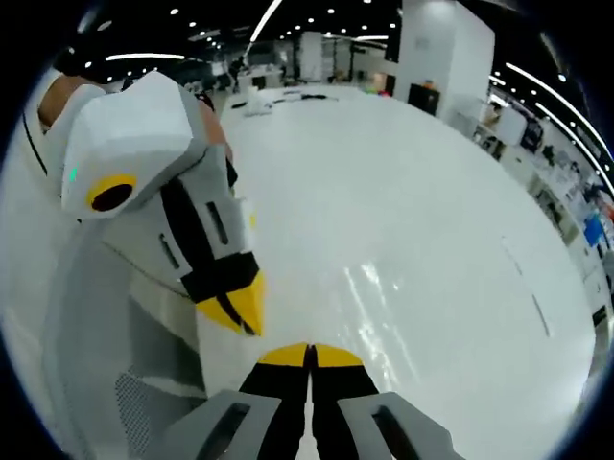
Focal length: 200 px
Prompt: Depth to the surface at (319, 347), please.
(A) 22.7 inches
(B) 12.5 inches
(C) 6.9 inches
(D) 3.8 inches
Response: D

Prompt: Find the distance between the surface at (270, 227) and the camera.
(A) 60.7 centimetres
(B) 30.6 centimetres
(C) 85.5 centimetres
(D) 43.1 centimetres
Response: B

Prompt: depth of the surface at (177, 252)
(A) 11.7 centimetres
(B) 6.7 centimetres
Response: A

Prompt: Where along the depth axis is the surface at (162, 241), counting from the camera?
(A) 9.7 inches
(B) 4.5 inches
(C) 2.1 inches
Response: B

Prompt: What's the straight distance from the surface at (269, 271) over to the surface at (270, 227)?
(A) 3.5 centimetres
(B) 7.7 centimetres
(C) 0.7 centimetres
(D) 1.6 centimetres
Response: B

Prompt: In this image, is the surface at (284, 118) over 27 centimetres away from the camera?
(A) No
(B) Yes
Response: B

